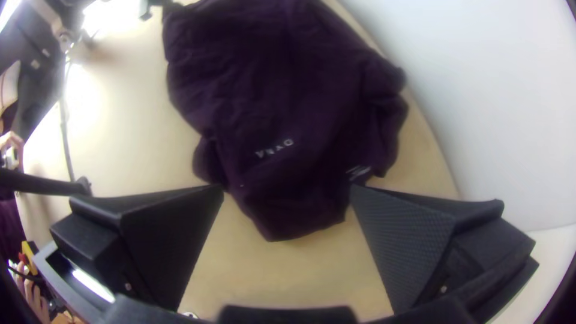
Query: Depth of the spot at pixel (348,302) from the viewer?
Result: about 292 millimeters
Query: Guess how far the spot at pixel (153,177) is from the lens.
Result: about 283 millimeters
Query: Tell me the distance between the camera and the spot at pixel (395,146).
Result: about 345 millimeters
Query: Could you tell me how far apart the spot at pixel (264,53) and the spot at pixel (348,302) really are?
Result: about 512 millimeters
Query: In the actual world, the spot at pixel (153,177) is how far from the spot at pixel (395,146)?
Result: about 427 millimeters
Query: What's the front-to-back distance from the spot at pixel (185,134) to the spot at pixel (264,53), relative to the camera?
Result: about 57 millimeters
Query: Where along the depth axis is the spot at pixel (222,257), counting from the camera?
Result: about 277 millimeters
